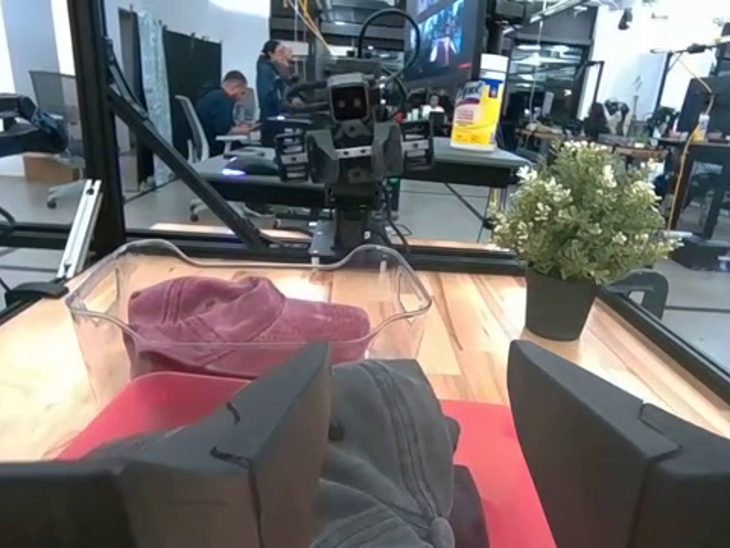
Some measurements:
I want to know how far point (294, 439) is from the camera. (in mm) Approximately 73 mm.
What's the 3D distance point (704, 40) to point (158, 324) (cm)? About 555.1 cm, straight-line.
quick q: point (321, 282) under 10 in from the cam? no
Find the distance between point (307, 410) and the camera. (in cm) I'd say 8.0 cm.
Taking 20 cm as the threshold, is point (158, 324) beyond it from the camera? yes
